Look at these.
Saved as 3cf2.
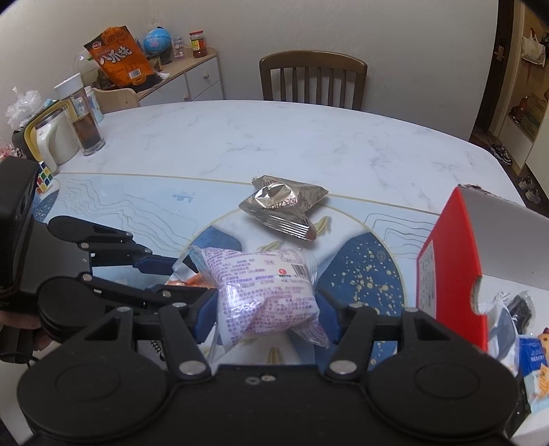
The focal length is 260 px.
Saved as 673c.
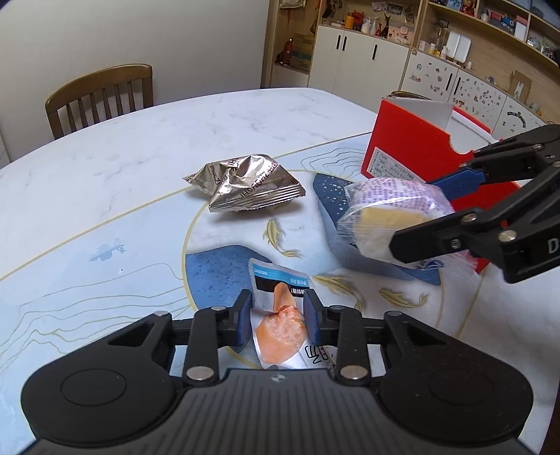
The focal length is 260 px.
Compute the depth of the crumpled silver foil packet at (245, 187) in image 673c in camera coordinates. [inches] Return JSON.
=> {"estimate_in": 8.8}
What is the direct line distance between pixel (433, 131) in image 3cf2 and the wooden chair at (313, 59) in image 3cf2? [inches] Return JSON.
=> {"estimate_in": 26.8}
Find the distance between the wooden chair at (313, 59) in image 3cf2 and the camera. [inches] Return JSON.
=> {"estimate_in": 34.3}
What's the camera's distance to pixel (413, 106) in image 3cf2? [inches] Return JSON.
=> {"estimate_in": 36.9}
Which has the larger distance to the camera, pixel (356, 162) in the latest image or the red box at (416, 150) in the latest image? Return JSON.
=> {"estimate": "pixel (356, 162) in the latest image"}
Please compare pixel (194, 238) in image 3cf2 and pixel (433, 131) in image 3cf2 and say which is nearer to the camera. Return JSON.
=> {"estimate": "pixel (194, 238) in image 3cf2"}
